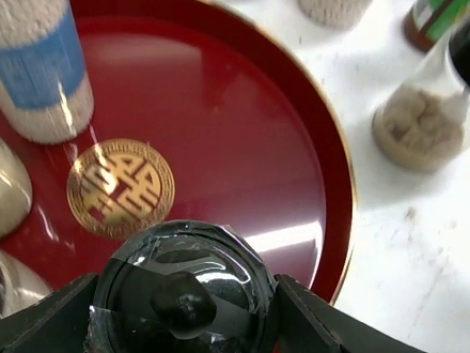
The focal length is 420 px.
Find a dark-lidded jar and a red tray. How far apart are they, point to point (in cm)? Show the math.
Dark-lidded jar: at (183, 296), depth ~ 11.7 cm
Red tray: at (229, 114), depth ~ 29.9 cm
Offset in the image plane ~ 10.8 cm
Depth offset = 29.9 - 11.7 = 18.2 cm
Straight-line distance = sqrt(offset in the image plane**2 + depth offset**2) = sqrt(10.8**2 + 18.2**2) = 21.2 cm
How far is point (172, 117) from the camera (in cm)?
29.4
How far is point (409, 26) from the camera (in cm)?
33.5
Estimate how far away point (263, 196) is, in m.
0.28
